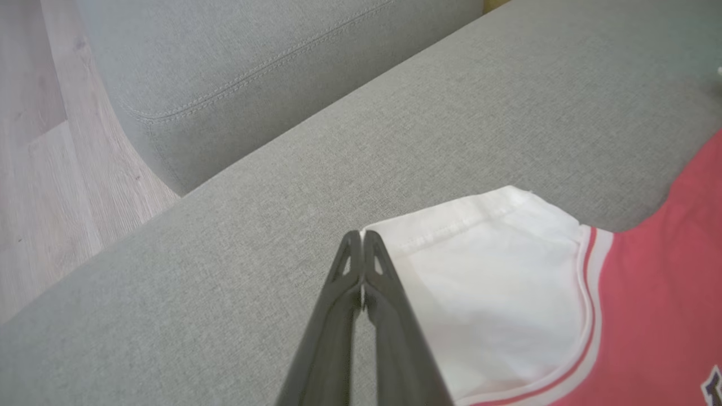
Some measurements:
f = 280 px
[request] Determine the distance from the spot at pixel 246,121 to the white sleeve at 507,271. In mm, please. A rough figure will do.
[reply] ~316 mm
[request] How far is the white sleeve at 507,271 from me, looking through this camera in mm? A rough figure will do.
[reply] ~144 mm
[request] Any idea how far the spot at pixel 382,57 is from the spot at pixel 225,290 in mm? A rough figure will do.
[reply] ~329 mm
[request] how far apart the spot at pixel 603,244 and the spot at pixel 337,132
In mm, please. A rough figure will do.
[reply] ~192 mm
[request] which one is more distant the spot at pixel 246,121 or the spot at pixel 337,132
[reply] The spot at pixel 246,121
